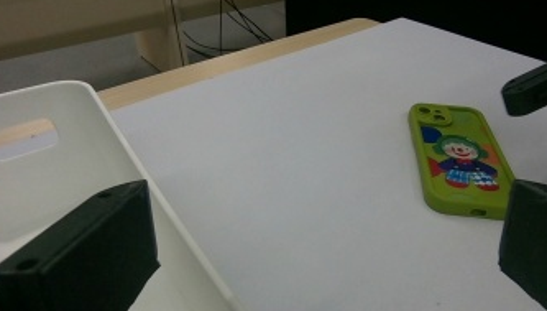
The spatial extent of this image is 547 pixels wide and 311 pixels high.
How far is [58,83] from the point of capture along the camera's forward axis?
0.240m

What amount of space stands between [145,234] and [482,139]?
33.5 cm

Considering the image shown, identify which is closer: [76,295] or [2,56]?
[76,295]

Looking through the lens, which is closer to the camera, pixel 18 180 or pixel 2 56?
pixel 18 180

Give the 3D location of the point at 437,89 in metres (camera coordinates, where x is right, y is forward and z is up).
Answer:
(0.204, 0.430, 0.082)

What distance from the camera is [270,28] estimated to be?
244.2 centimetres

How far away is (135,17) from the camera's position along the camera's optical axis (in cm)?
155.7

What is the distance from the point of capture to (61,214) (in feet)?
0.919

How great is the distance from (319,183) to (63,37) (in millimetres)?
1508

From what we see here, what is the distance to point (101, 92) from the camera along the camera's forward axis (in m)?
0.477

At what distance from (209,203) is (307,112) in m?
0.164

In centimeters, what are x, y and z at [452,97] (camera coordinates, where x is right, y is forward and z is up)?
(21.6, 41.5, 6.9)

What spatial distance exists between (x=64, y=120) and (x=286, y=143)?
0.181 meters

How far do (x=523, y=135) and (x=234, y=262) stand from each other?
321 millimetres

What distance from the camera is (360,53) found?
51.9 centimetres

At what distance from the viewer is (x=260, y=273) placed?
0.759 ft

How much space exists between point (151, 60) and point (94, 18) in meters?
0.569

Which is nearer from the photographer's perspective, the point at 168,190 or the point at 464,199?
the point at 464,199

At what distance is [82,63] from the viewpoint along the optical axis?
2.147 meters

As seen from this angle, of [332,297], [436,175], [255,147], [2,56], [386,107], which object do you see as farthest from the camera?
[2,56]

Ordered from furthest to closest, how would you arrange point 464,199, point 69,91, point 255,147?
point 255,147
point 464,199
point 69,91

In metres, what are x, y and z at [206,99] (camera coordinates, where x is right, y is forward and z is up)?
(-0.076, 0.416, 0.064)

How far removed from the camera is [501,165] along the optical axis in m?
0.297
